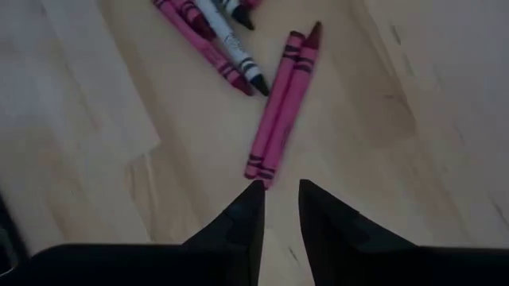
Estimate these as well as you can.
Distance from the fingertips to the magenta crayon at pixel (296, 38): 76 millimeters.
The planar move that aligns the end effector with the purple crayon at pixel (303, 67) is 13 millimeters right and 46 millimeters up.
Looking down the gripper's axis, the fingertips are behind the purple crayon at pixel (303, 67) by 41 millimeters.
